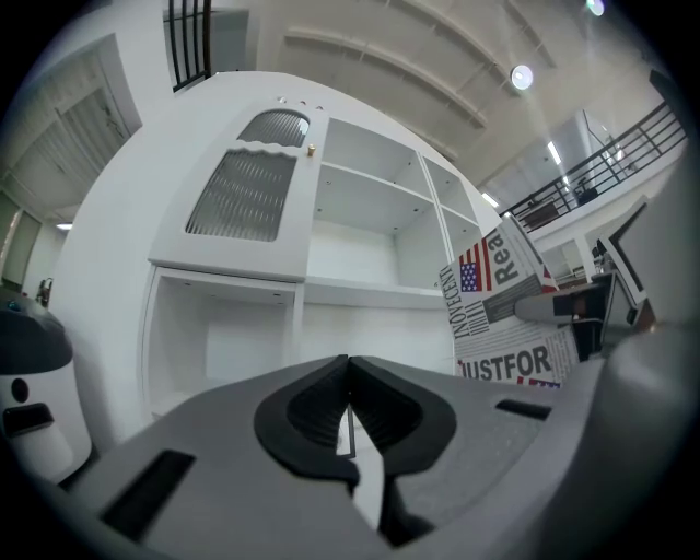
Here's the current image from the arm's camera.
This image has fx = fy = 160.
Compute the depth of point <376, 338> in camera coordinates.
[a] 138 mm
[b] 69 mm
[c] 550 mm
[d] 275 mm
c
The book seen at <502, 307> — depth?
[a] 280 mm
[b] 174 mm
b
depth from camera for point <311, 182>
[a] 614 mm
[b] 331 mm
b
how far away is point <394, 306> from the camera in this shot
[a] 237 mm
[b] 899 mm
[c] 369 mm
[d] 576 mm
d
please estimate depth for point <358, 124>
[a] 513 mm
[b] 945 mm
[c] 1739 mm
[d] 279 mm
a
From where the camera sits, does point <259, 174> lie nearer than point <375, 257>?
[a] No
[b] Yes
b
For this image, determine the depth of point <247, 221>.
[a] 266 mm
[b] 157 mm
a
